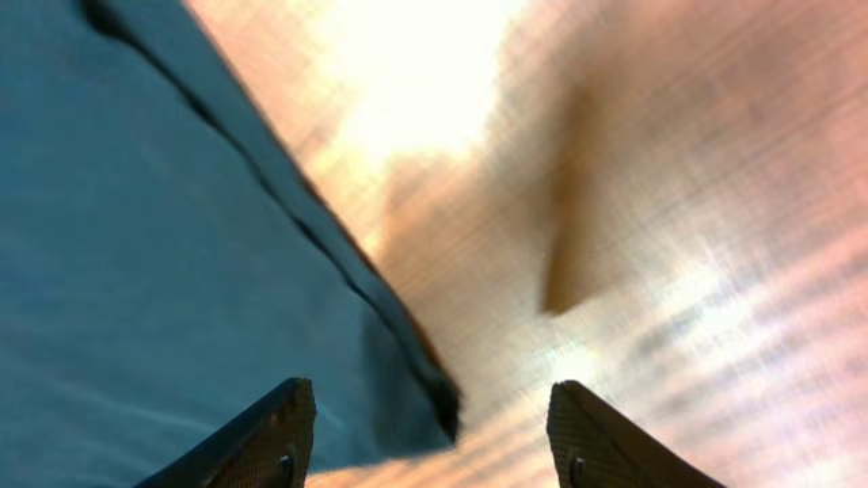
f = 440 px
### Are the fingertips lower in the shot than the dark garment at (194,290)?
Yes

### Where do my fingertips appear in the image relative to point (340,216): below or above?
Below

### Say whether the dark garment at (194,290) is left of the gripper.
Yes

